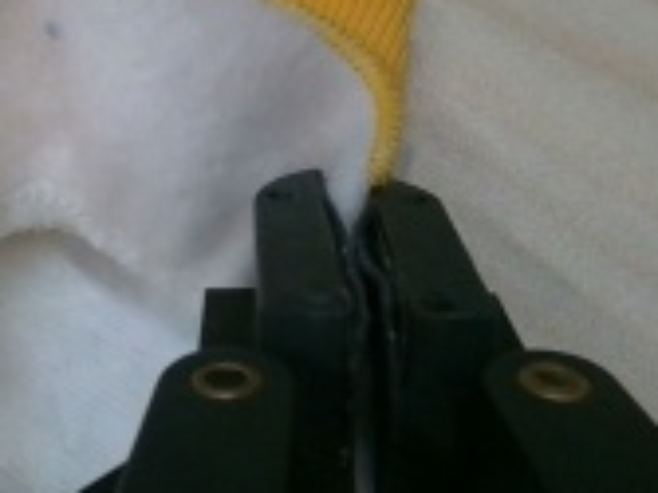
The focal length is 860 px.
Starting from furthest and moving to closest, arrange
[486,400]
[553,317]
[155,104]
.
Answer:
[553,317]
[155,104]
[486,400]

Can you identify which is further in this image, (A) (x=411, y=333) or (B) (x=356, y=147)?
(B) (x=356, y=147)

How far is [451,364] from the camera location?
0.249 ft

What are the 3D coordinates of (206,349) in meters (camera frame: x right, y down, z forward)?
(-0.011, 0.009, 0.074)

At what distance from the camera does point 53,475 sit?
0.346 ft

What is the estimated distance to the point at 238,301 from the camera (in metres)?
0.086

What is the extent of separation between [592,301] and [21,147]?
0.076 m

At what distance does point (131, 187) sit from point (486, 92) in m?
0.058

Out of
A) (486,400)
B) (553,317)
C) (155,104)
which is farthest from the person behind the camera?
(553,317)

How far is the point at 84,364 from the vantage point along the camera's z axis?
10.0 cm

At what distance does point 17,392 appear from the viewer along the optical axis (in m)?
0.112

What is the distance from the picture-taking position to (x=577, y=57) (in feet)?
0.417

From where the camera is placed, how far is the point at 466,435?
0.255ft

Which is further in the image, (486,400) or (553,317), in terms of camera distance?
(553,317)

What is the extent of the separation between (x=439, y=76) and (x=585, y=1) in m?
0.025

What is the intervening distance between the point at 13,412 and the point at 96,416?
0.048 ft

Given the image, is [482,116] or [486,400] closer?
[486,400]

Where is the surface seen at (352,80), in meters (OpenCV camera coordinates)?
(0.003, -0.019, 0.098)

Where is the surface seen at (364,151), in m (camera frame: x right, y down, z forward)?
(0.004, -0.011, 0.098)

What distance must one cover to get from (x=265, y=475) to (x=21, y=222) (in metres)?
0.048

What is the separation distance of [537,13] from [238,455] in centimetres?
9.1

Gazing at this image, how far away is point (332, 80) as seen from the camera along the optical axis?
9.7 centimetres

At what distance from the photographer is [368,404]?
0.085 meters
